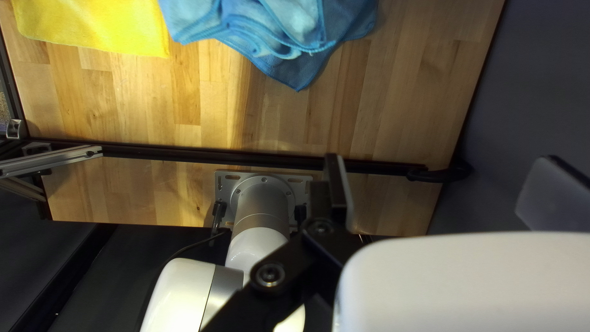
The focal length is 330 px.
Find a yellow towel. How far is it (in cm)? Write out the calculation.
Position in the image: (92, 23)
Edges: (17, 29), (166, 29)
Size in the image = 166 - 17 = 149 px
Physical size ≈ 21.1 cm
Depth = focal length · physical size / size in the image = 330 · 21.1 / 149 = 46.7 cm
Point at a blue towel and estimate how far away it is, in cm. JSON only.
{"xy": [276, 27], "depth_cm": 48.7}
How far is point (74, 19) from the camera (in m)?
0.480
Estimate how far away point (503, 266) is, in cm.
7.0
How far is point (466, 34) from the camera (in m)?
0.536
